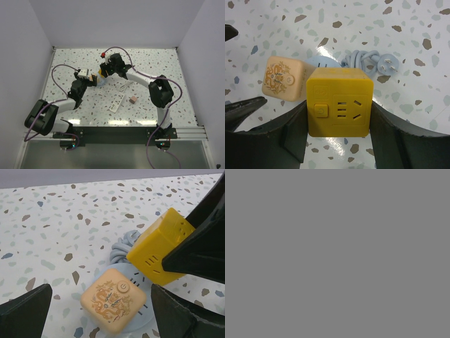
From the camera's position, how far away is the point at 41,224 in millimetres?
361

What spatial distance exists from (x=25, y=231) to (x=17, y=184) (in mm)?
179

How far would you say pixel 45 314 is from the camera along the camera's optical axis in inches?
5.09

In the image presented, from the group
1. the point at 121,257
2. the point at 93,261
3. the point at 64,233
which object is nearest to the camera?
the point at 121,257

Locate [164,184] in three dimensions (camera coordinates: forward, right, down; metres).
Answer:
(0.497, 0.150, -0.197)

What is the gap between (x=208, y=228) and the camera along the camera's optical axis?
0.406 ft

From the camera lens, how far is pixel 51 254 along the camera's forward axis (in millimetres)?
317

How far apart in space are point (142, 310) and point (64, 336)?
0.378 feet

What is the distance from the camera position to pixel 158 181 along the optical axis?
50.6cm

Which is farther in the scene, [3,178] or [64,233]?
[3,178]

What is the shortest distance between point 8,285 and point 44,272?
0.059 metres

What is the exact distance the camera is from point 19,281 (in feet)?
0.913

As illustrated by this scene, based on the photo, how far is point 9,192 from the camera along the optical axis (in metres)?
0.418

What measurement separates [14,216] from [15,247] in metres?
0.089

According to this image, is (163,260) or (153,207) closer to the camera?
(163,260)

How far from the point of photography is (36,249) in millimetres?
321

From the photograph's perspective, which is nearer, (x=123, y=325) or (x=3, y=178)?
(x=123, y=325)

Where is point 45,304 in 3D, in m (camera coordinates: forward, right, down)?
(0.131, -0.052, 0.040)

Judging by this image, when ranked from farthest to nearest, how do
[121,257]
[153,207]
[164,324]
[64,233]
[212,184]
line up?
[212,184] → [153,207] → [64,233] → [121,257] → [164,324]

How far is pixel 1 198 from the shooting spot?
1.316ft

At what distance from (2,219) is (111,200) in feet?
0.814

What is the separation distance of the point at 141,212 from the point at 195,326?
365 mm

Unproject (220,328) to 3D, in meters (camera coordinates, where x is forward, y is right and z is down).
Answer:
(0.059, 0.038, 0.026)
